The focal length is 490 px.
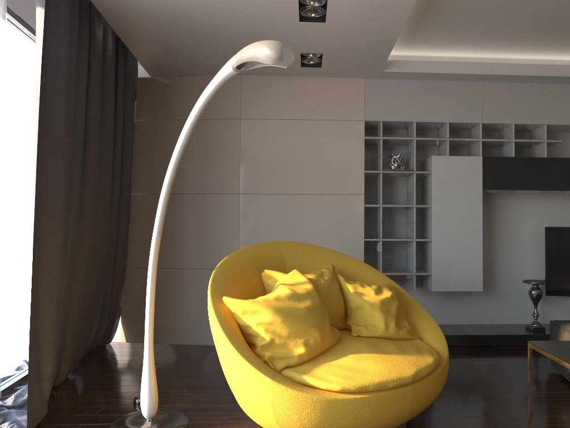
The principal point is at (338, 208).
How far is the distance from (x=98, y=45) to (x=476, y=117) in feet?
10.7

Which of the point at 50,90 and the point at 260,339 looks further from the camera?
the point at 50,90

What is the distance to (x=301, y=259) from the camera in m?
3.28

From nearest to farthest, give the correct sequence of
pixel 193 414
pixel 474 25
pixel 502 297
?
pixel 193 414
pixel 474 25
pixel 502 297

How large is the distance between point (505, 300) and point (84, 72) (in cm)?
427

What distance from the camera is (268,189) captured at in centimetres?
454

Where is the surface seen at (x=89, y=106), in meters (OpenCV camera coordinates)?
(-1.76, -0.72, 3.46)

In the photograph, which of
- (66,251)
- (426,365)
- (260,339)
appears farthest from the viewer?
(66,251)

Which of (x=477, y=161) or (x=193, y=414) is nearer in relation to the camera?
(x=193, y=414)

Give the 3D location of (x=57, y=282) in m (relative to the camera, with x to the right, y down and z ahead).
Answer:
(-1.65, 0.43, 2.86)

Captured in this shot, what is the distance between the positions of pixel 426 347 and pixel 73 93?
2690 millimetres

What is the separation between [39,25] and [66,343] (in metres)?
2.08

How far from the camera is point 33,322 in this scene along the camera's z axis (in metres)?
2.65

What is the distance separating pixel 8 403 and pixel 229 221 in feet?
7.11

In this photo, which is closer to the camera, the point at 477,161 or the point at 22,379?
the point at 22,379

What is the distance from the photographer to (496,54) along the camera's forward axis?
4.51 m

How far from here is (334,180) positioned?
458 centimetres

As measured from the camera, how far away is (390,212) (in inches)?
196

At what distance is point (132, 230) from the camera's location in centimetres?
461

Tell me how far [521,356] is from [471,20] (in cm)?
280

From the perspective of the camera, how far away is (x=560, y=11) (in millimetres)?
3602

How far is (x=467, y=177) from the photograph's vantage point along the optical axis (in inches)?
184

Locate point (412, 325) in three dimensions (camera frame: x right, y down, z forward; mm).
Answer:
(479, 753, 3182)
